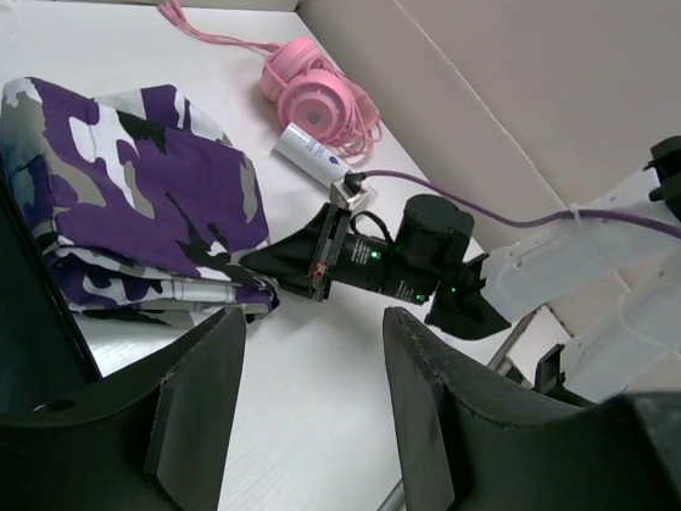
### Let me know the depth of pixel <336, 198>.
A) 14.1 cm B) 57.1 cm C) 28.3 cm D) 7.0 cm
B

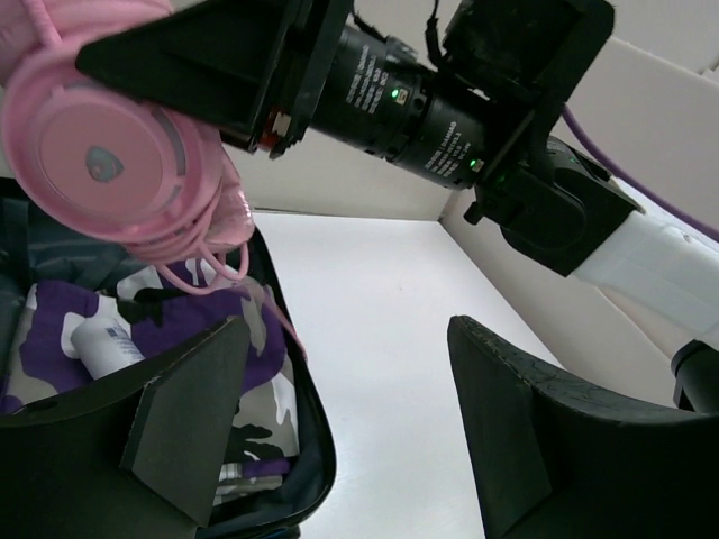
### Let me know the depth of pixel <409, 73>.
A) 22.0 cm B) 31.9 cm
A

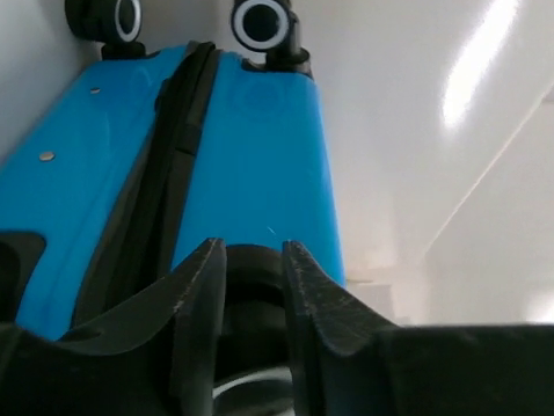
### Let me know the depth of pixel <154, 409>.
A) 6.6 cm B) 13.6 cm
A

